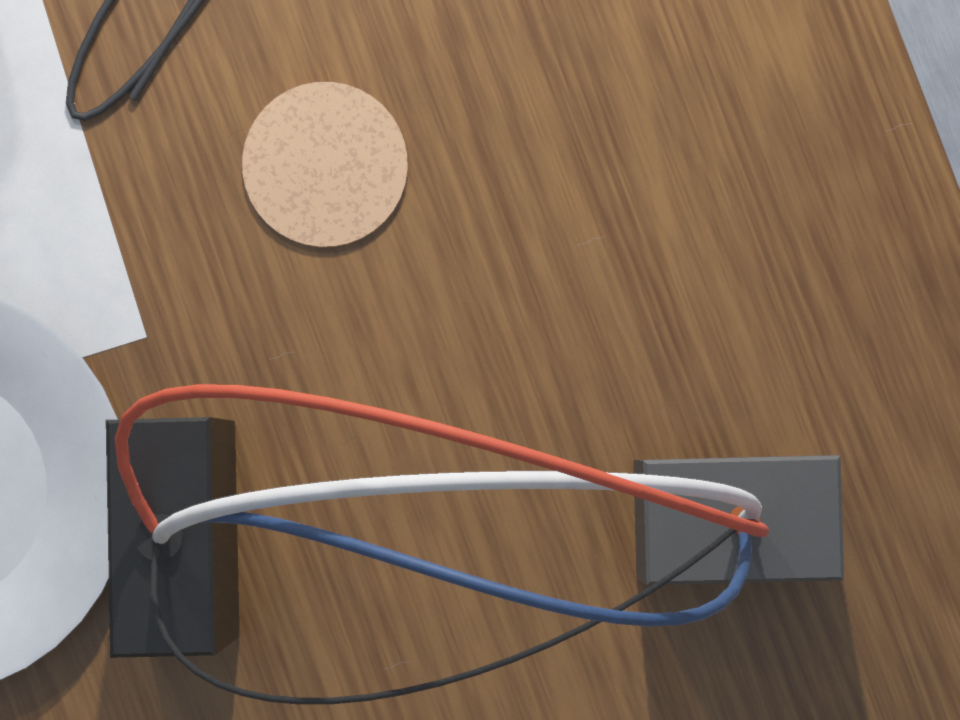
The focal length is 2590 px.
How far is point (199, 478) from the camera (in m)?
1.314
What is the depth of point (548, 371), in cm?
145.6
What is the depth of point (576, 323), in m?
1.457
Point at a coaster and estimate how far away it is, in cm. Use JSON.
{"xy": [324, 164], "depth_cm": 145.7}
